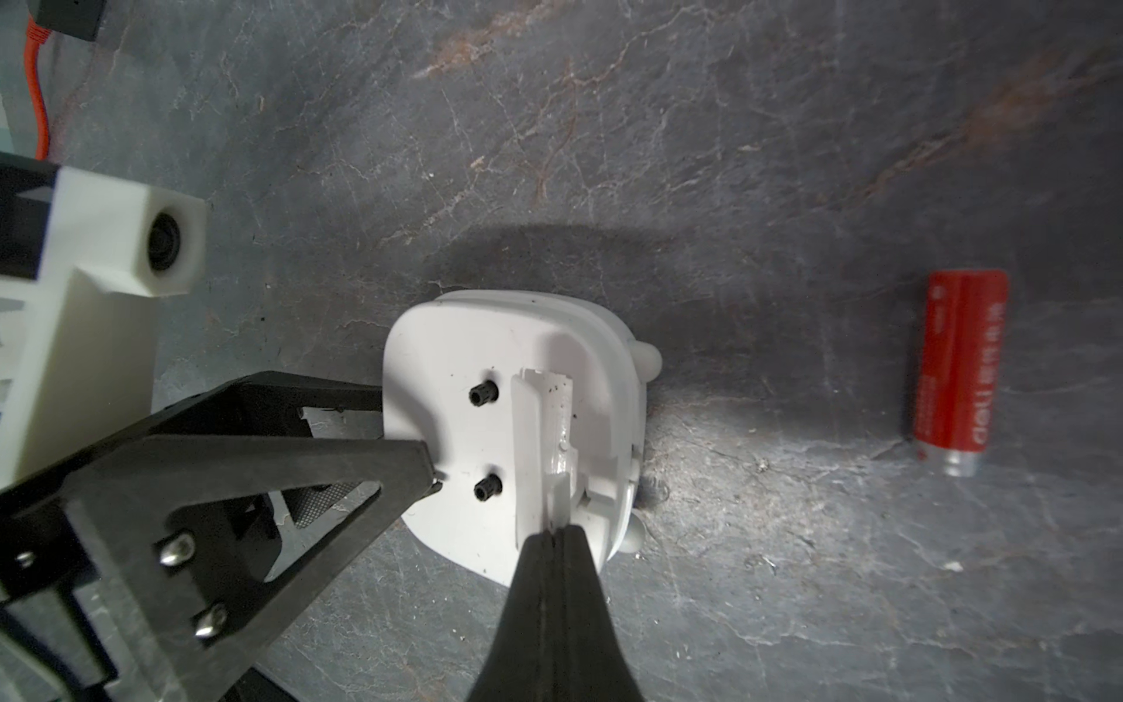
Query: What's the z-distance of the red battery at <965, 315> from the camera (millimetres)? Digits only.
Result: 93
